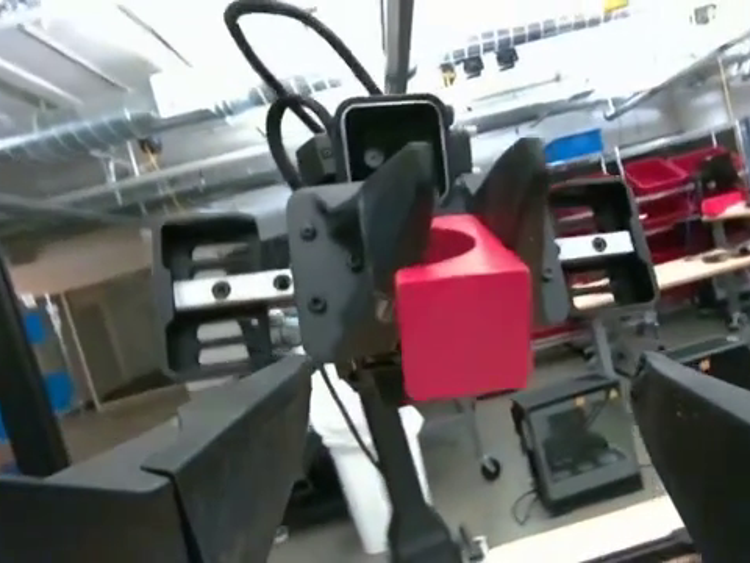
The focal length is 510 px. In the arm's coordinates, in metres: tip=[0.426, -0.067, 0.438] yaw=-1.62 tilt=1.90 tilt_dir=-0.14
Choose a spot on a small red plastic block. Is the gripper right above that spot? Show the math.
Small red plastic block: at (463, 310)
Where the gripper would land: (478, 368)
Offset right in the image ≈ 0.001 m
Offset up in the image ≈ 0.006 m
Image right, in the arm's axes = (cos(yaw), sin(yaw)) = (cos(-1.62), sin(-1.62)) = (-0.049, -0.999)
Image up, in the arm's axes = (-sin(yaw), cos(yaw)) = (0.999, -0.049)
Move = offset right × image right + offset up × image up = 0.001 × (-0.049, -0.999) + 0.006 × (0.999, -0.049) = (0.006, -0.001) m
New position = tip + move = (0.426, -0.067) + (0.006, -0.001) = (0.432, -0.068) m
Distance to move = √(0.006² + (-0.001)²) = 0.006 m
Lined up (within 0.02 m)? 0.006 < 0.02, so yes
